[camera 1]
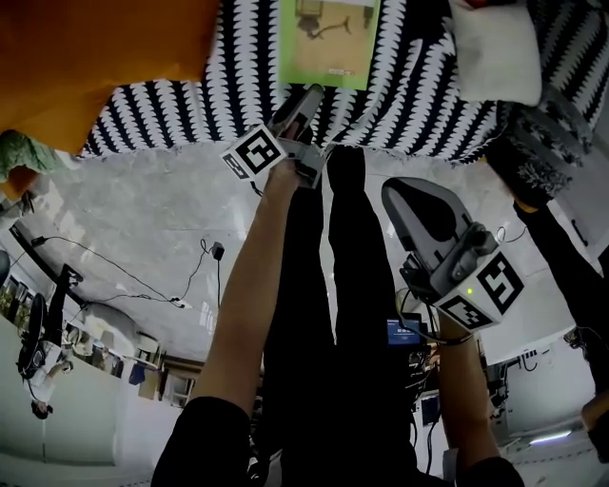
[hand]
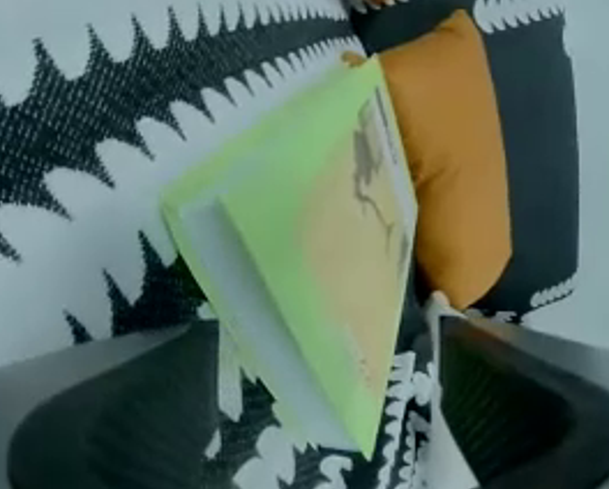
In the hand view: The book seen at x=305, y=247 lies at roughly 131 mm from the camera.
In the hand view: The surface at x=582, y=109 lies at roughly 436 mm from the camera.
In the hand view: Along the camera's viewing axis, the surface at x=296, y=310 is 121 mm out.
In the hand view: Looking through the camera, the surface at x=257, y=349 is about 128 mm away.
